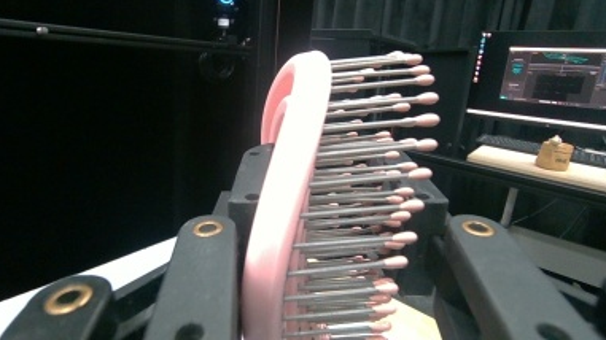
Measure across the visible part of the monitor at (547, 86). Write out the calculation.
Real size ≈ 35.2 cm
Opposite edges: (547, 32), (547, 126)
Size in pixels = 126 - 32 = 94 px
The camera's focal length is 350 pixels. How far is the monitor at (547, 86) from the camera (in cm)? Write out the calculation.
Depth = focal length * real size / size in pixels = 350 * 35.2 / 94 = 131.1 cm
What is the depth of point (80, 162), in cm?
110.4
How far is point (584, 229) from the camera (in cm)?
146.1
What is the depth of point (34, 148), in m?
0.998
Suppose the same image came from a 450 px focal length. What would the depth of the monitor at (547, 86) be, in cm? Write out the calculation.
Depth = focal length * real size / size in pixels = 450 * 35.2 / 94 = 168.5 cm
